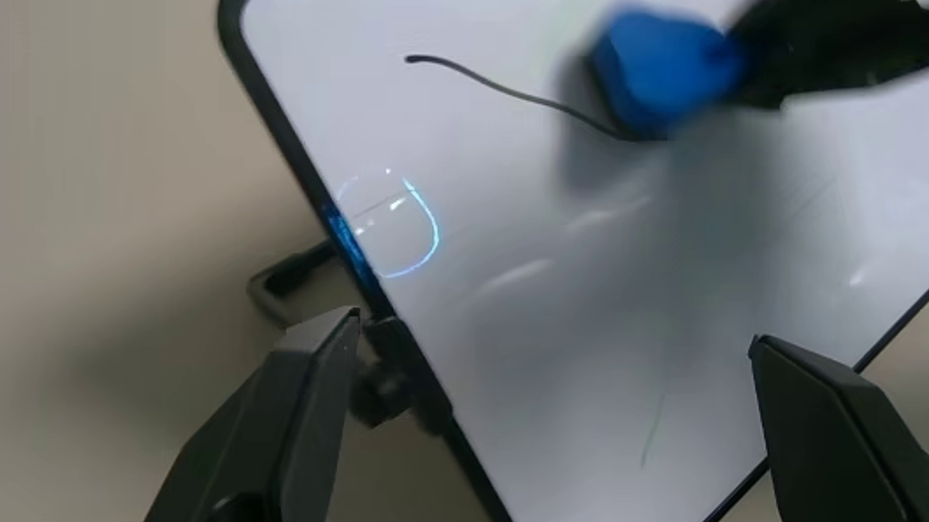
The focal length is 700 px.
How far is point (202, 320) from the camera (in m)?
0.26
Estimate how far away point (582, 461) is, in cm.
21.1
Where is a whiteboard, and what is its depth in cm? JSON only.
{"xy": [763, 259], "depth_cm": 24.5}
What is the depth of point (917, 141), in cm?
28.6
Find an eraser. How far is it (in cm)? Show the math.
Pixel: (659, 69)
Edge pixels: (630, 6), (695, 112)
Size in the image = √((695 − 630)² + (112 − 6)²) = 124 px
Real size ≈ 3.5 cm
Distance = focal length × real size / size in the image = 700 × 3.5 / 124 = 19.8 cm
